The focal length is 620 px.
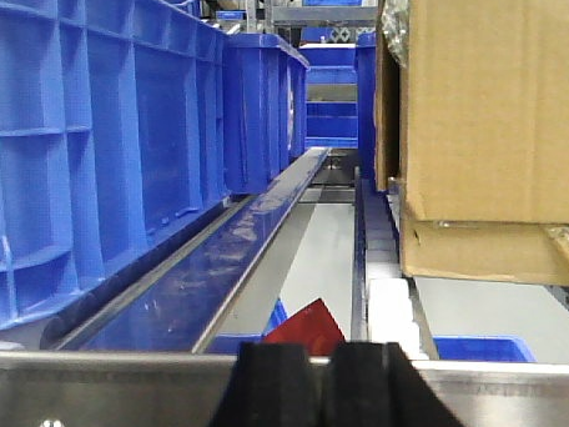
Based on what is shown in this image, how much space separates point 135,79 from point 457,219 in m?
0.200

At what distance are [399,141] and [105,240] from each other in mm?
172

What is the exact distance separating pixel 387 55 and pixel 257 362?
0.271 meters

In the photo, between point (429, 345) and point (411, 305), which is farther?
point (411, 305)

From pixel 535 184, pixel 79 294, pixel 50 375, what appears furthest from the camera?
pixel 535 184

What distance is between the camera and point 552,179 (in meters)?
0.318

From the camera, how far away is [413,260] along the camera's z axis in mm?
354

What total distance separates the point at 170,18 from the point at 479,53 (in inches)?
8.62

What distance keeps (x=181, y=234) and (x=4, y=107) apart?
0.218 meters

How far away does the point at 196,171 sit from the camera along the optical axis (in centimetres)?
51.7

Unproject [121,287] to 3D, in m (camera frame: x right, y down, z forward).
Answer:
(-0.090, 0.041, 0.352)

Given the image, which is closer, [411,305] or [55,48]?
[55,48]

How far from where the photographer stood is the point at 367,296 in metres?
0.338

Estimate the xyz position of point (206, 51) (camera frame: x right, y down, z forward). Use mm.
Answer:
(-67, -139, 545)

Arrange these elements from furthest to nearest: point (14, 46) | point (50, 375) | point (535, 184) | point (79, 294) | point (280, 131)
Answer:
point (280, 131)
point (535, 184)
point (79, 294)
point (14, 46)
point (50, 375)

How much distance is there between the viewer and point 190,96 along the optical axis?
0.498m

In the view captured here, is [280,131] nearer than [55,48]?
No

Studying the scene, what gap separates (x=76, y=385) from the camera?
0.174m

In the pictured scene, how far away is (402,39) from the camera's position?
329 millimetres

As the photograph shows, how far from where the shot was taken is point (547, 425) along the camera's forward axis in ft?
0.583

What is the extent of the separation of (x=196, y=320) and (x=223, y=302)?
0.057 feet

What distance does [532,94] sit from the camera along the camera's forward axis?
1.032 feet

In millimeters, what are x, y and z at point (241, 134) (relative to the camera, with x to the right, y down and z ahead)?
(-45, -82, 652)
